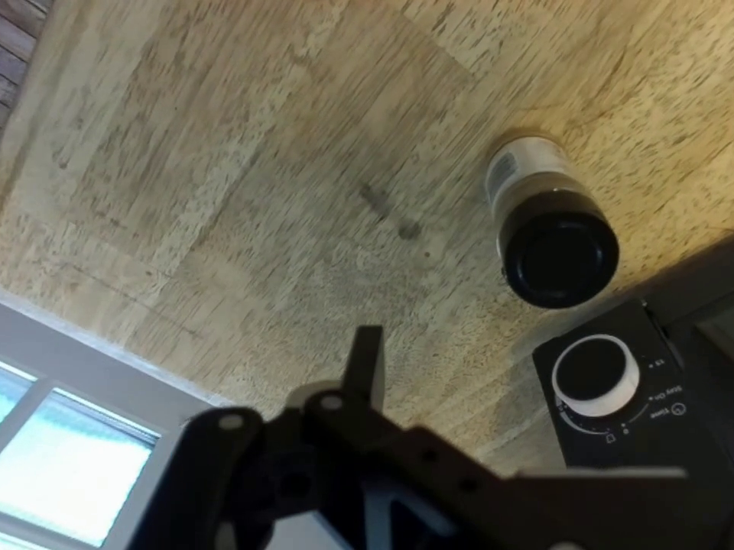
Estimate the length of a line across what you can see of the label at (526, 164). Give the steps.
Actual size ≈ 4.1 cm
Opposite edges: (485, 179), (563, 152)
Apparent size = √((563 − 485)² + (179 − 152)²) = 83 px
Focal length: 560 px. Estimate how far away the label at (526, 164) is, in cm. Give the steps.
Distance from the camera = focal length × actual size ÷ apparent size = 560 × 4.1 ÷ 83 = 27.7 cm
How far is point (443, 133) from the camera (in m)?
0.29
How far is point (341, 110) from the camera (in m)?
0.28
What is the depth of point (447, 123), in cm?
28.9
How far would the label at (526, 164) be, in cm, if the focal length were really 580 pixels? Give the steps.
Distance from the camera = focal length × actual size ÷ apparent size = 580 × 4.1 ÷ 83 = 28.7 cm
